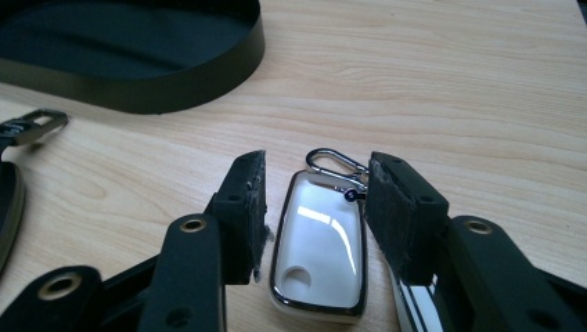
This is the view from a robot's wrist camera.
In this picture, how far from the camera is the white key fob near (319,249)? Answer: I'd say 133 mm.
Need to know if the point at (486,101) is further from the camera than the point at (348,172). Answer yes or no. Answer: Yes
How far from the camera would you say the point at (141,282) is? Answer: It's about 66 mm away.
How far is the point at (337,79) located from the white key fob near (319,249)? Answer: About 138 mm.
